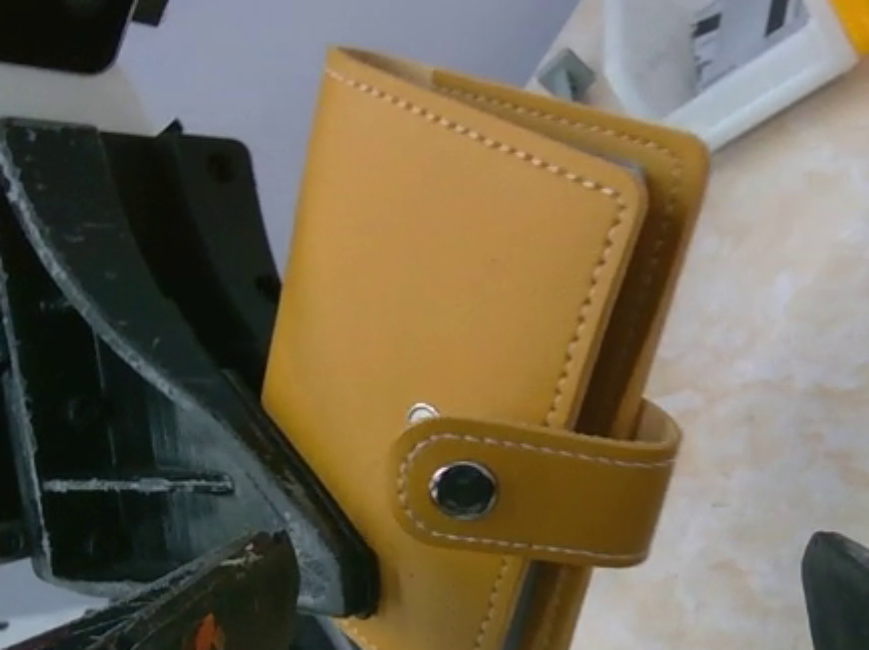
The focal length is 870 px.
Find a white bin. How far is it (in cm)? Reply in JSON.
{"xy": [769, 81], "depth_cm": 45.2}
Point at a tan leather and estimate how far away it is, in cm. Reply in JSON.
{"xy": [498, 205], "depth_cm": 13.2}
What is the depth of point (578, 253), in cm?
12.4
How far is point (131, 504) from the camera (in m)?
0.190
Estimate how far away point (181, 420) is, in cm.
17.6
